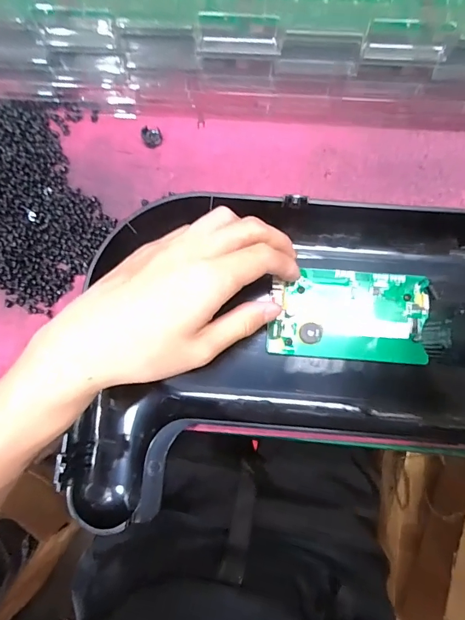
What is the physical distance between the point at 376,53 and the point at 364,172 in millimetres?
76

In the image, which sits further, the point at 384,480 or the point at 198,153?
the point at 384,480

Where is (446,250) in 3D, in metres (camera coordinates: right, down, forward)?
(0.148, -0.041, 0.285)

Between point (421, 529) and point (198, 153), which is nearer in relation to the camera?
point (198, 153)

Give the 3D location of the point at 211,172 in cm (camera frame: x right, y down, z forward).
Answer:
(-1.5, -10.2, 30.6)

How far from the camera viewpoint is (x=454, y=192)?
0.30 meters

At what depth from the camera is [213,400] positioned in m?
0.28

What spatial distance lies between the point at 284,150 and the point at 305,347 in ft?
0.48

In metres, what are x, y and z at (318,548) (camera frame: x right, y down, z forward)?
(0.090, 0.249, 0.429)

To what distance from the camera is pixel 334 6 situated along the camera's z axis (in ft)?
0.86

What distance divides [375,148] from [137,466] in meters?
0.28

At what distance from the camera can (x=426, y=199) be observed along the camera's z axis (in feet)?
0.98

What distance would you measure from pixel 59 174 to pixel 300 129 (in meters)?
0.18

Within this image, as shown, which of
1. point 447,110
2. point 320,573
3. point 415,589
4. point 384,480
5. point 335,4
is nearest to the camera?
point 335,4

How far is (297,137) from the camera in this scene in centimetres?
30.6

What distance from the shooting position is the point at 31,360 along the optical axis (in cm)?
22.4

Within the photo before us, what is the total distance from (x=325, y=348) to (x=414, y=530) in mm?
660

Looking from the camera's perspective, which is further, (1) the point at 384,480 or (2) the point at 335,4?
(1) the point at 384,480

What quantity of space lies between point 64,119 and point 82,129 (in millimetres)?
15

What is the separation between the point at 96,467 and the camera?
0.26 metres

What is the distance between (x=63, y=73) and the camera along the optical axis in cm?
27.6

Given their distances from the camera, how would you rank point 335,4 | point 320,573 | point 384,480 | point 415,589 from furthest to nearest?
point 384,480 → point 415,589 → point 320,573 → point 335,4

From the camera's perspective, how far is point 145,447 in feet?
0.85
